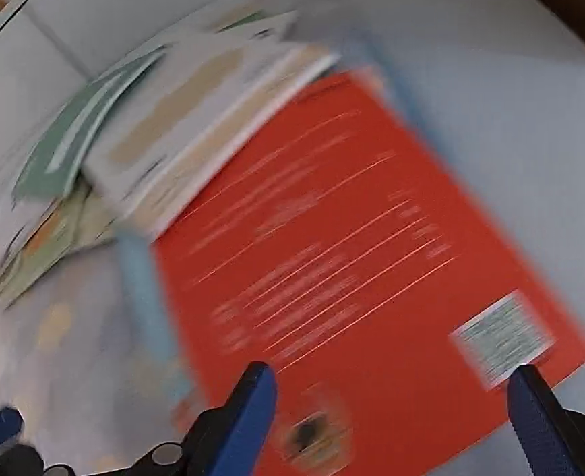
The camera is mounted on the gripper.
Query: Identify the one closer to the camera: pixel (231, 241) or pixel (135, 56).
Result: pixel (231, 241)
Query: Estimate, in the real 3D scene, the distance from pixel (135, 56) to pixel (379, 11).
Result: 0.310 m
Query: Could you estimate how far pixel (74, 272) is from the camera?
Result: 0.291 m
